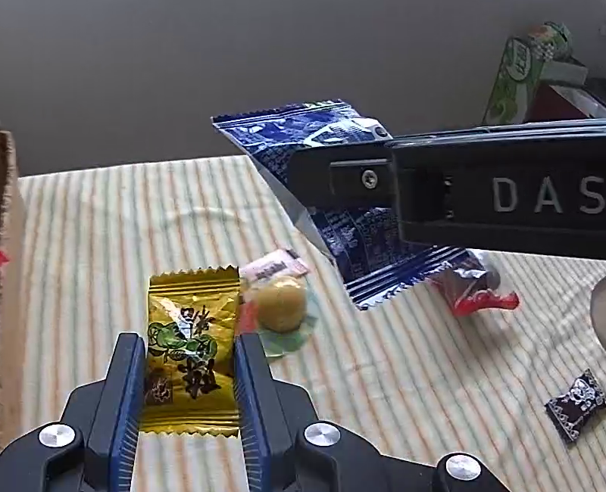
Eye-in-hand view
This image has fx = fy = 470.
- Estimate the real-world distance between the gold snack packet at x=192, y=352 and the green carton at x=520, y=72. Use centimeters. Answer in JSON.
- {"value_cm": 99.5}
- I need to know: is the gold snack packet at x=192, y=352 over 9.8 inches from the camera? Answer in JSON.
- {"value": false}
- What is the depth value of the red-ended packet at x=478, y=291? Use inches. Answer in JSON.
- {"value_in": 10.1}
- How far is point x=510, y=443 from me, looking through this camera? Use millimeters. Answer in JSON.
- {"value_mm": 207}
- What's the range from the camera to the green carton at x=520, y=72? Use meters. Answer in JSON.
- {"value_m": 0.872}
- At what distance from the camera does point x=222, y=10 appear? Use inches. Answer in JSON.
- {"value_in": 25.2}
